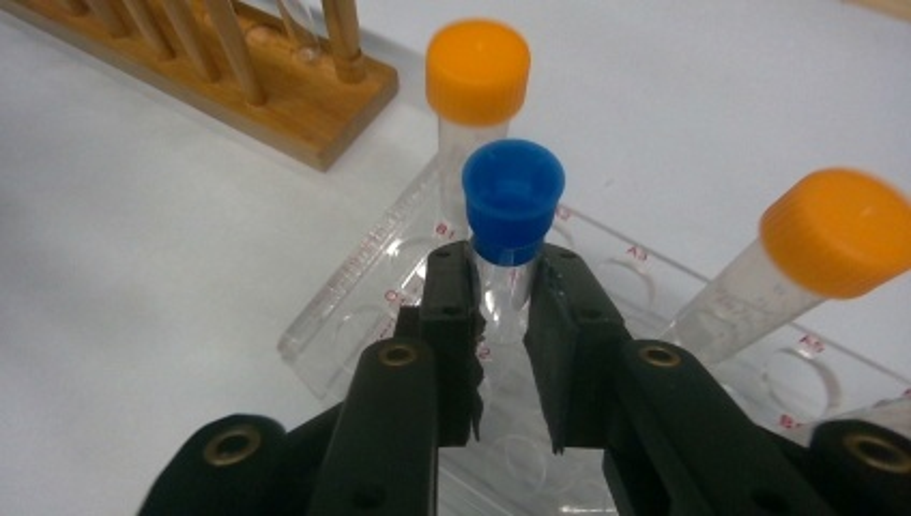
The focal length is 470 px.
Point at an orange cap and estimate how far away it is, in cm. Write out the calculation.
Location: (836, 224)
Edges: (835, 168), (835, 297)
Size in the image = 297 − 168 = 129 px
Real size ≈ 2.2 cm
Distance from the camera = focal length × real size / size in the image = 470 × 2.2 / 129 = 8.0 cm
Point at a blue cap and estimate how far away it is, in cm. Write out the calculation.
Location: (514, 179)
Edges: (467, 203), (555, 203)
Size in the image = 555 − 467 = 88 px
Real size ≈ 1.2 cm
Distance from the camera = focal length × real size / size in the image = 470 × 1.2 / 88 = 6.4 cm
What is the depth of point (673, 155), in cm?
24.5
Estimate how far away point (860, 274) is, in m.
0.07
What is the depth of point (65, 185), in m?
0.21
